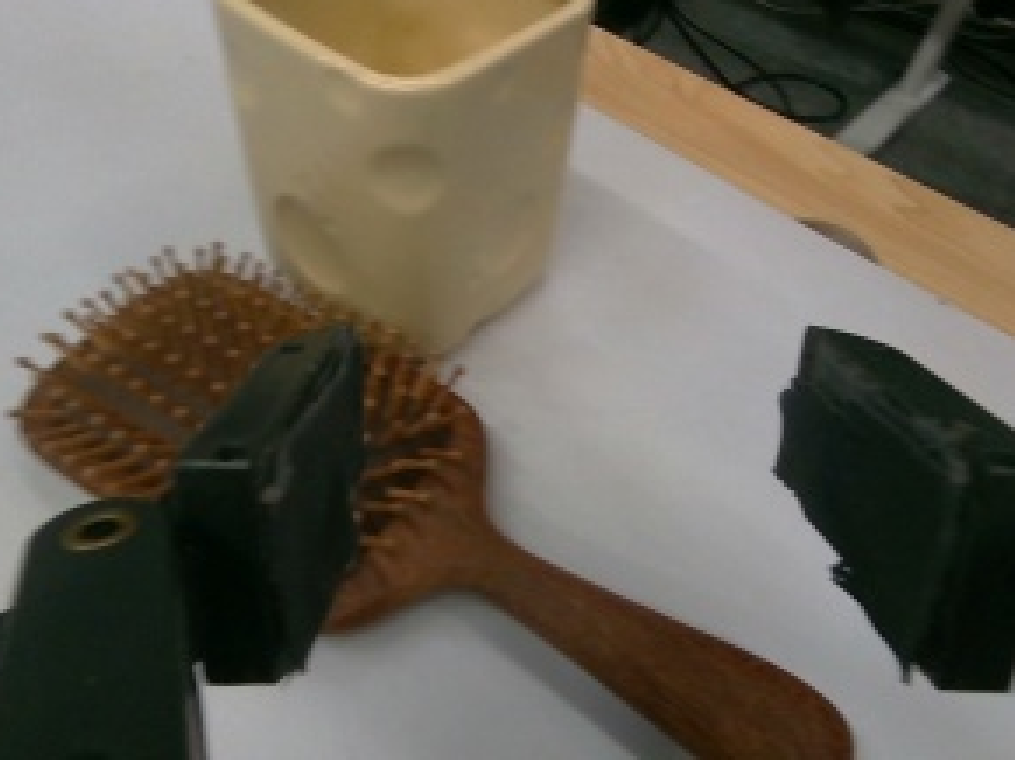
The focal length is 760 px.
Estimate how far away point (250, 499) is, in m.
0.067
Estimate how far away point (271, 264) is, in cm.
27.9
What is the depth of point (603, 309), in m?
0.278
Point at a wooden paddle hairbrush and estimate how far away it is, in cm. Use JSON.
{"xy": [176, 330], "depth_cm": 21.7}
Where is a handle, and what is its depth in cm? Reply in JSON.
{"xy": [740, 712], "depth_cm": 18.0}
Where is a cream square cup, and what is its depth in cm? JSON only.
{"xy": [404, 26], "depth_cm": 25.2}
